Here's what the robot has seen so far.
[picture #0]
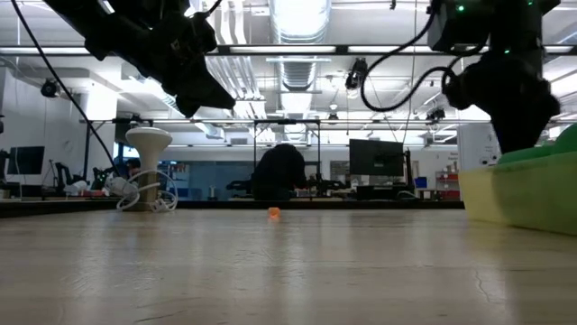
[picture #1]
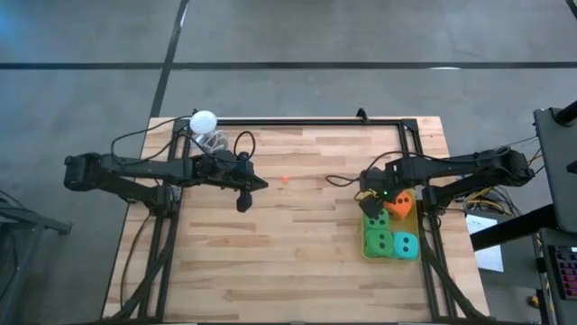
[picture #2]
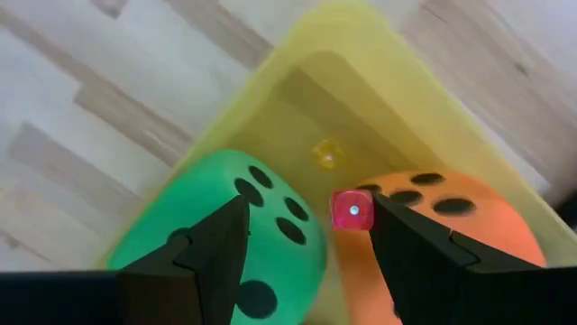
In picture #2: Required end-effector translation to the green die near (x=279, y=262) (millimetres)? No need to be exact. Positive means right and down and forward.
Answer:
-14, +22, -1
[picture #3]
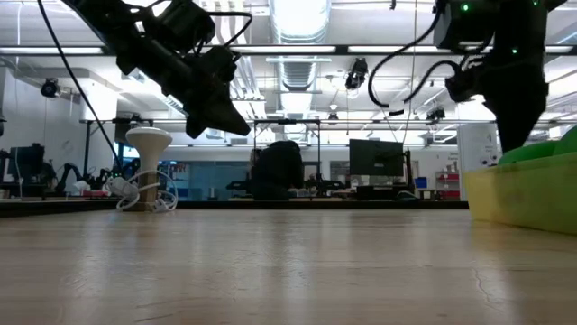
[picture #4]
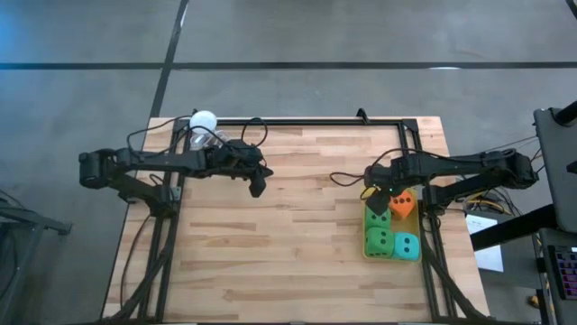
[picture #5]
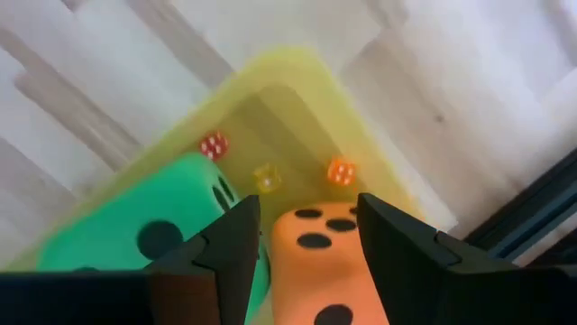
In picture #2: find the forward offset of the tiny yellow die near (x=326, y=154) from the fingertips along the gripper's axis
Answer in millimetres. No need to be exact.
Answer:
76
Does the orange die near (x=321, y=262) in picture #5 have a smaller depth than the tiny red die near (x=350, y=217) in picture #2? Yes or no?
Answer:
No.
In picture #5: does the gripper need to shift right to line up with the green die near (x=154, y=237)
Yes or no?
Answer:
No.
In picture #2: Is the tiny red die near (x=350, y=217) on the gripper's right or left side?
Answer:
right
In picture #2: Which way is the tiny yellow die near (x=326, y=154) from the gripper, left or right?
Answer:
right
